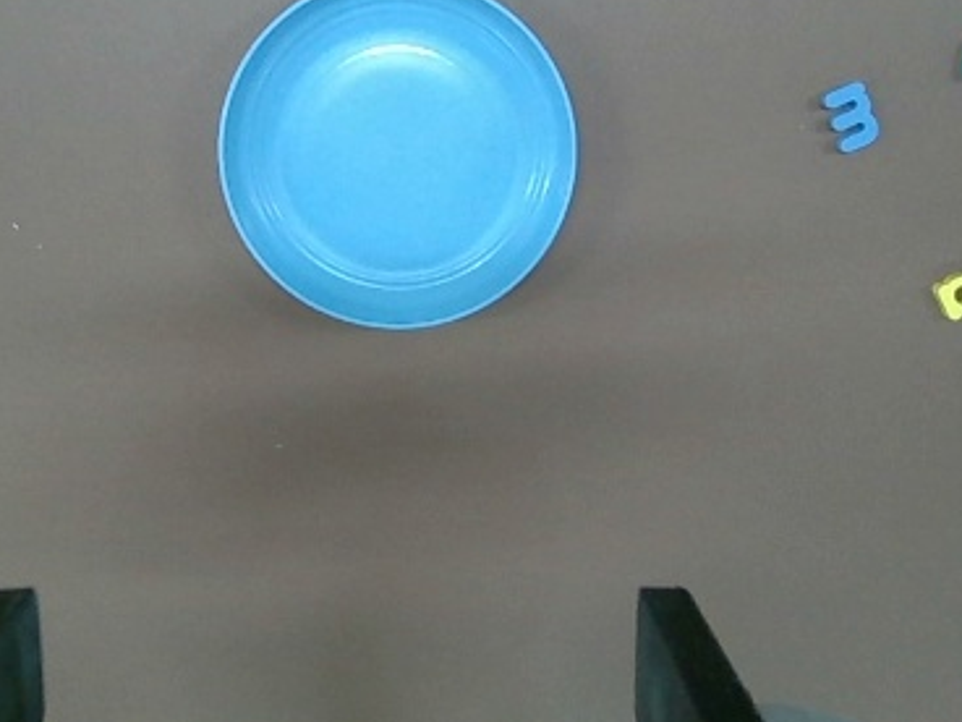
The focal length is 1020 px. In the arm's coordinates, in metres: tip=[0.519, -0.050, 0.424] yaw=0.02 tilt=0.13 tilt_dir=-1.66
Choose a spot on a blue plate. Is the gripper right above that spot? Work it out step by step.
Blue plate: pixel (401, 132)
Going straight down, the gripper lands at: (397, 179)
Offset right in the picture ≈ 0.004 m
Offset up in the picture ≈ 0.027 m
Picture right, in the arm's axes = (cos(yaw), sin(yaw)) = (cos(0.02), sin(0.02)) = (1.000, 0.020)
Picture up, in the arm's axes = (-sin(yaw), cos(yaw)) = (-0.020, 1.000)
Move = offset right × picture right + offset up × picture up = 0.004 × (1.000, 0.020) + 0.027 × (-0.020, 1.000) = (0.003, 0.027) m
Target = tip + move = (0.519, -0.050) + (0.003, 0.027) = (0.522, -0.023) m
Length of the move = √(0.003² + 0.027²) = 0.027 m
Lined up (within 0.02 m)? 0.027 ≥ 0.02, so no
